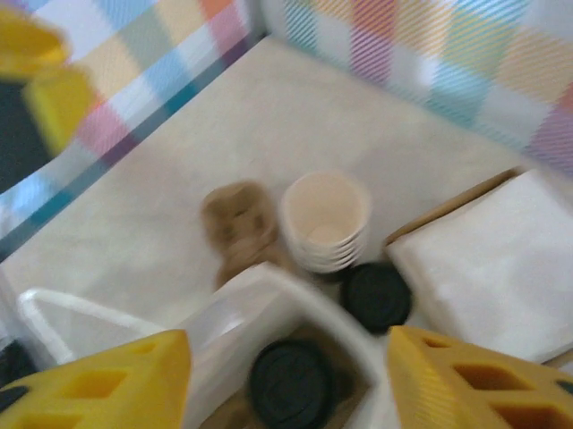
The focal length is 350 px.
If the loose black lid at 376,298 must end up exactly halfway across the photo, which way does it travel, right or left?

Left.

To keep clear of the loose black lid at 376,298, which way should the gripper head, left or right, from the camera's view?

Left.

